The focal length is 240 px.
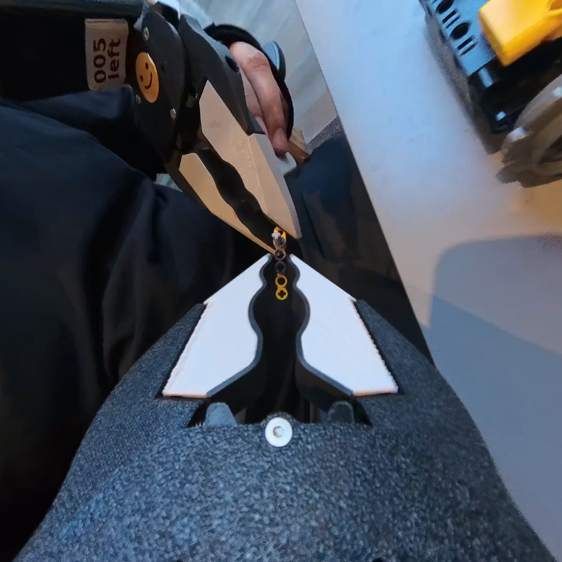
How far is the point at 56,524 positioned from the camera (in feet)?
0.138

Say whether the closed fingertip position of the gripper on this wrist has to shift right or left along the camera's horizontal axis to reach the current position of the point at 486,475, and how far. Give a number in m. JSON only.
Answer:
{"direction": "right", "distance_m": 0.043}

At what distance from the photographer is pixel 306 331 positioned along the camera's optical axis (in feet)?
0.271

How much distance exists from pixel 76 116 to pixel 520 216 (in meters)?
0.423

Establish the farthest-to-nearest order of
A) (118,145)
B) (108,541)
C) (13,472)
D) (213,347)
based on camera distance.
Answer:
(118,145)
(13,472)
(213,347)
(108,541)

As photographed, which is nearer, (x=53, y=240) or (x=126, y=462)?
(x=126, y=462)

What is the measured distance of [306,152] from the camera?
1.097m

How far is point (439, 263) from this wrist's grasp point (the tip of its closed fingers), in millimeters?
86

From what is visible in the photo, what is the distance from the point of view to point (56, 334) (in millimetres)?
181

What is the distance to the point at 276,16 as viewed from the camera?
1442 millimetres

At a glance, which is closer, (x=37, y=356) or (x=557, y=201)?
(x=557, y=201)

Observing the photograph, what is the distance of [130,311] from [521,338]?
0.233 metres

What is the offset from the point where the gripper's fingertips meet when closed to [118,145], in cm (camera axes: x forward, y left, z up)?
(16.0, 21.5, 16.6)

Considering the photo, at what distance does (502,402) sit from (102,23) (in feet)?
0.854

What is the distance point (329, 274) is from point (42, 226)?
0.262 meters

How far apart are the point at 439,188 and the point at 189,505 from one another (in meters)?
0.141

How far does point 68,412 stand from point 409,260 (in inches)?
10.24

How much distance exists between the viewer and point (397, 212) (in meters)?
0.123

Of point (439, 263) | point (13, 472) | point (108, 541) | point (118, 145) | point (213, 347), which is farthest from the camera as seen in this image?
point (118, 145)

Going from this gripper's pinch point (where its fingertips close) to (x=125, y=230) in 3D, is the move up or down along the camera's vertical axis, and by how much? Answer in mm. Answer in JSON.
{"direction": "up", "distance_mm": 35}

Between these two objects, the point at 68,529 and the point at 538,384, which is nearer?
the point at 68,529

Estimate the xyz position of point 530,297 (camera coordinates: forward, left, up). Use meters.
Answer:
(0.085, -0.090, -0.006)

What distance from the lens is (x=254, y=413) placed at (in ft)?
0.676

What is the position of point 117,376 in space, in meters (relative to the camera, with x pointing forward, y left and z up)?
(0.191, 0.132, -0.077)

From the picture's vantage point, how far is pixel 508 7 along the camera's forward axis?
6.9cm

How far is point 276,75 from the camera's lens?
19.1cm

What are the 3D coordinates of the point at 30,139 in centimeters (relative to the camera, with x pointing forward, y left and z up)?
(23.2, 24.6, 13.9)
